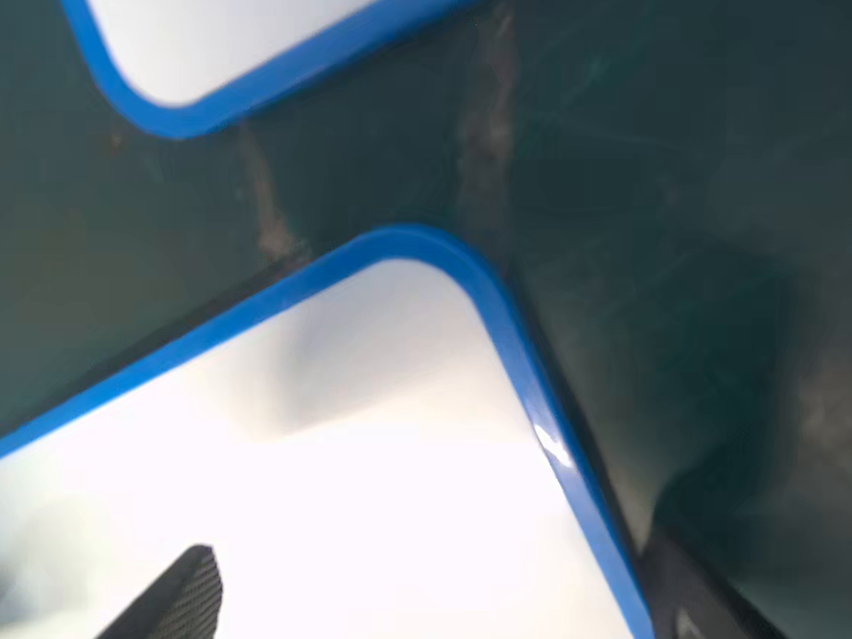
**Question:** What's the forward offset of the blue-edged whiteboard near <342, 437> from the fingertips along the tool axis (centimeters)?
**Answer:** Around 2.7 centimeters.

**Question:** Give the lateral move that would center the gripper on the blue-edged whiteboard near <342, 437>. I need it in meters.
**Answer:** 0.018 meters to the left.

